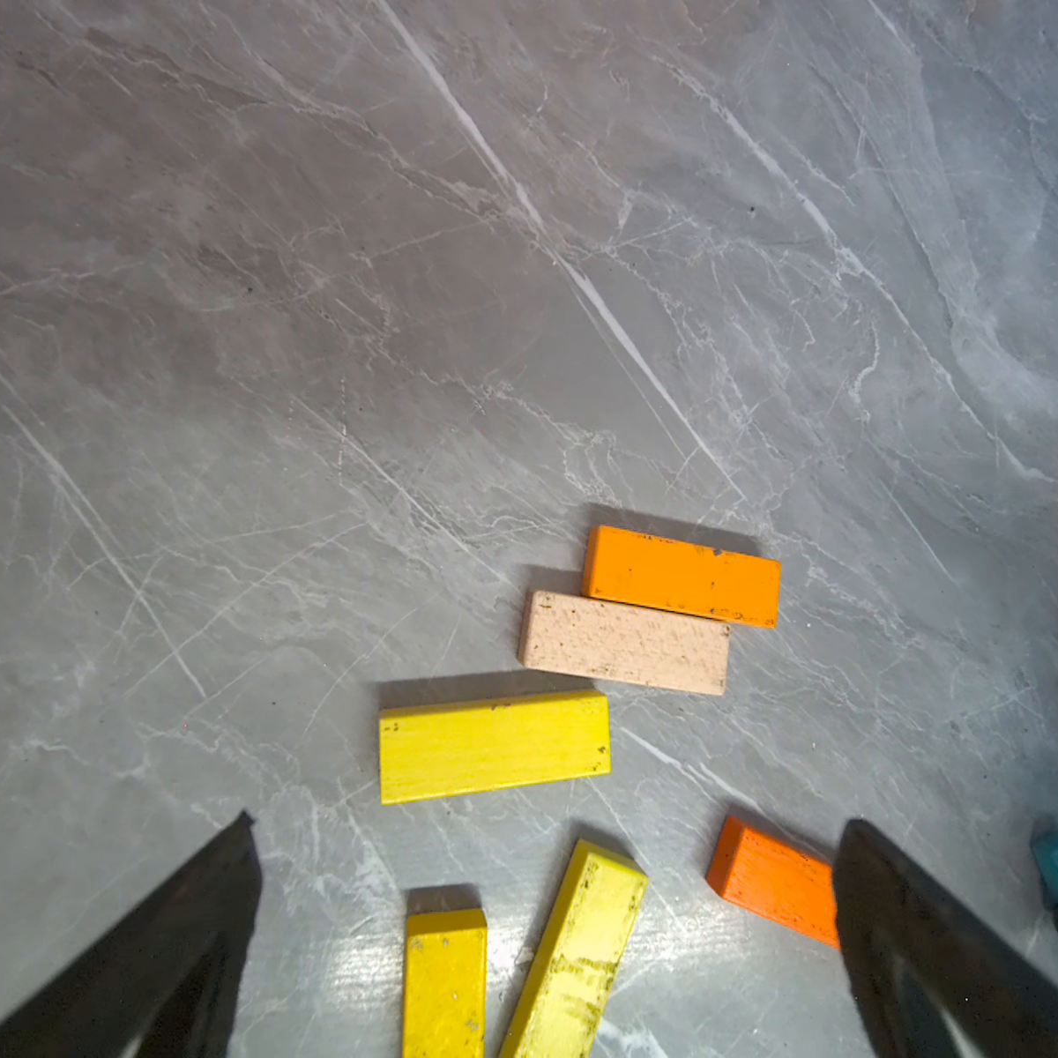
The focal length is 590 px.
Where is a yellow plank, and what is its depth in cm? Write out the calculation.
Location: (443, 1011)
Edge pixels: (404, 983), (486, 985)
Size in pixels = √((486 - 404)² + (985 - 983)²) = 82 px
Real size ≈ 2.9 cm
Depth = focal length · real size / size in pixels = 590 · 2.9 / 82 = 20.9 cm
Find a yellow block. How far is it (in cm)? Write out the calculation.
Location: (597, 909)
Edge pixels: (537, 947), (616, 975)
Size in pixels = √((616 - 537)² + (975 - 947)²) = 84 px
Real size ≈ 3.2 cm
Depth = focal length · real size / size in pixels = 590 · 3.2 / 84 = 22.5 cm
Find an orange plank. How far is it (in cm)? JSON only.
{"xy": [644, 570], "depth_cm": 24.6}
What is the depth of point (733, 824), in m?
0.26
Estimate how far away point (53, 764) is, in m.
0.20
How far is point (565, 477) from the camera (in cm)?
25.6
